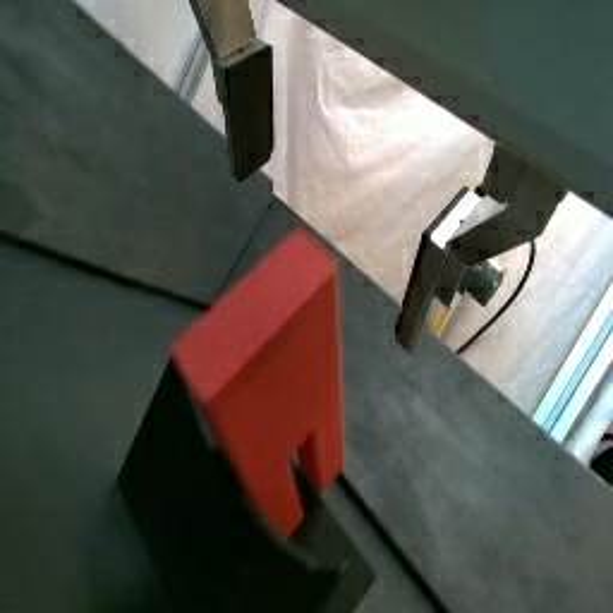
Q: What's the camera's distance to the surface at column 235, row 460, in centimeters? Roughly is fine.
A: About 16 centimeters from the camera.
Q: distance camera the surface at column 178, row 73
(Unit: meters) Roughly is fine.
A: Maybe 0.95 meters.
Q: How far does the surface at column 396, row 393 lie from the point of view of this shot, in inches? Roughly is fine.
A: I'd estimate 17 inches.
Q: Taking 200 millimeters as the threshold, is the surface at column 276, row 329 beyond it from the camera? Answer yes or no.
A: No
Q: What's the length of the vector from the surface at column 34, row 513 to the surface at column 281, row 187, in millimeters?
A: About 587 millimeters, straight-line.
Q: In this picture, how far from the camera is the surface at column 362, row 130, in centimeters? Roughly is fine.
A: That's 65 centimeters.
